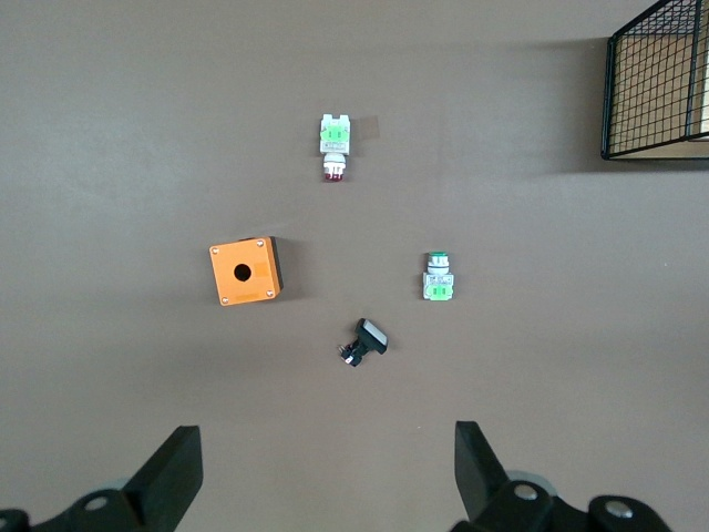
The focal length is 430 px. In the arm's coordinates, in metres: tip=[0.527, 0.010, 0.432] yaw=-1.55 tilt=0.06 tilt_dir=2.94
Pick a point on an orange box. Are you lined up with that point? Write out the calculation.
Orange box: pixel (247, 268)
Spot straight below the gripper: (354, 269)
Gap right in the image ≈ -0.134 m
Gap up in the image ≈ 0.012 m
Image right, in the arm's axes = (cos(yaw), sin(yaw)) = (cos(-1.55), sin(-1.55)) = (0.021, -1.000)
Image up, in the arm's axes = (-sin(yaw), cos(yaw)) = (1.000, 0.021)
Move = gap right × image right + gap up × image up = -0.134 × (0.021, -1.000) + 0.012 × (1.000, 0.021) = (0.009, 0.134) m
New position = tip + move = (0.527, 0.010) + (0.009, 0.134) = (0.536, 0.144) m
Distance to move = √(0.009² + 0.134²) = 0.134 m
Lined up (within 0.02 m)? 0.134 ≥ 0.02, so no
